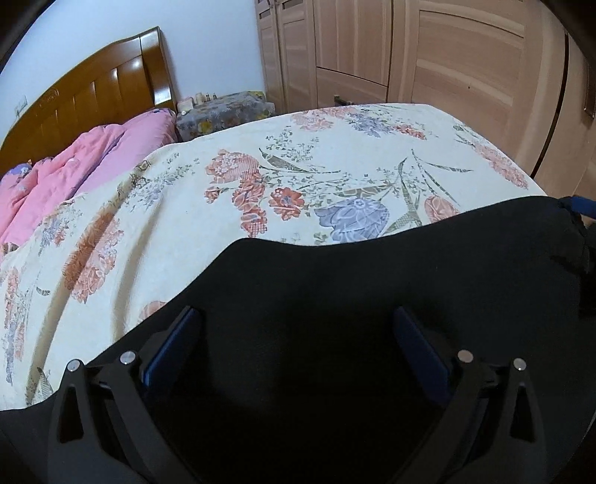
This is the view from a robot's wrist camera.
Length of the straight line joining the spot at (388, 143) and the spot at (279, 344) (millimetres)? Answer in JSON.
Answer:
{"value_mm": 243}
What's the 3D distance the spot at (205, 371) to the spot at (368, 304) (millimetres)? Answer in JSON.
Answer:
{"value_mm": 85}
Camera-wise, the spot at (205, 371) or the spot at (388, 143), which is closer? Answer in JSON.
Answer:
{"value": "spot at (205, 371)"}
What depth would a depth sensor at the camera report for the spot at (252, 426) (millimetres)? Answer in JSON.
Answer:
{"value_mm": 74}
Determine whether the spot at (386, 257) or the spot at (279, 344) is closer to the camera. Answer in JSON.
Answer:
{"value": "spot at (279, 344)"}
